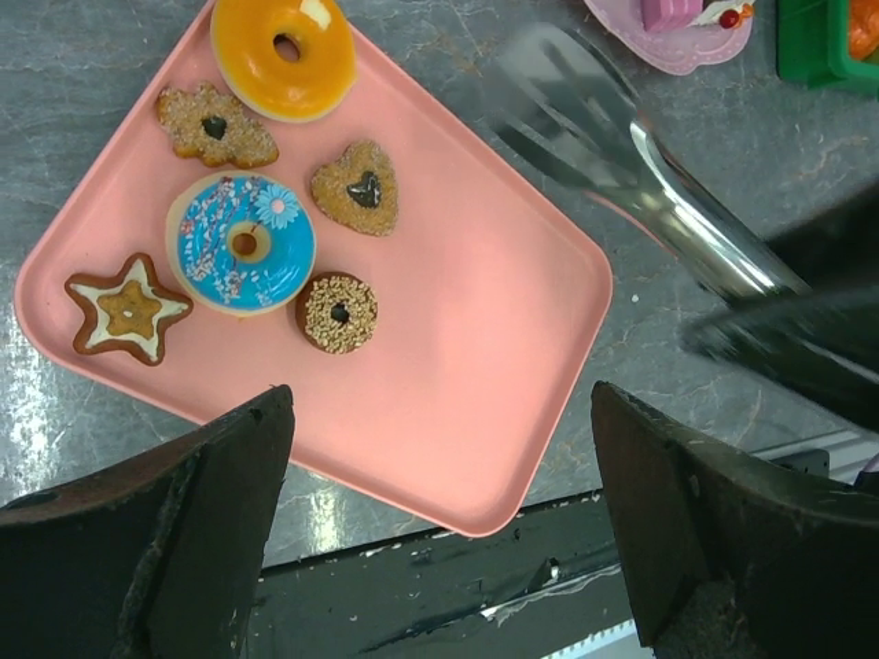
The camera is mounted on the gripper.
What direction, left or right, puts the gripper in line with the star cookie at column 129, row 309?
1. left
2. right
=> 1. left
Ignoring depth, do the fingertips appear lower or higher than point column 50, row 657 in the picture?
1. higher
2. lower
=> 1. higher
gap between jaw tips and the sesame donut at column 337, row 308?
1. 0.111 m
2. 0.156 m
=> 2. 0.156 m
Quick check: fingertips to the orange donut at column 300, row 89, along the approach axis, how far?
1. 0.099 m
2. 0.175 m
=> 2. 0.175 m
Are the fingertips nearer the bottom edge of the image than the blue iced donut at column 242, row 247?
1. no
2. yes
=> 2. yes
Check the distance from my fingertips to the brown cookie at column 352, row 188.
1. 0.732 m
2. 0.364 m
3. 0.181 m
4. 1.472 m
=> 3. 0.181 m
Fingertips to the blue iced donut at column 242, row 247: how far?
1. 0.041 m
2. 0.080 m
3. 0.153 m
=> 3. 0.153 m
